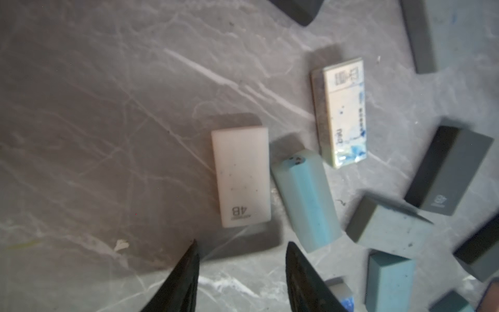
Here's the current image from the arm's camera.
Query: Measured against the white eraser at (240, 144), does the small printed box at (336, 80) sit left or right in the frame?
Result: right
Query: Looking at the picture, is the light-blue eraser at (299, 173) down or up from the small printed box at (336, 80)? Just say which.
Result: down
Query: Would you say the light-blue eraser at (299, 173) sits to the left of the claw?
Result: Nope.
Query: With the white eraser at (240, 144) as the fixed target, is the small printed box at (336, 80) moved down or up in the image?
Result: down
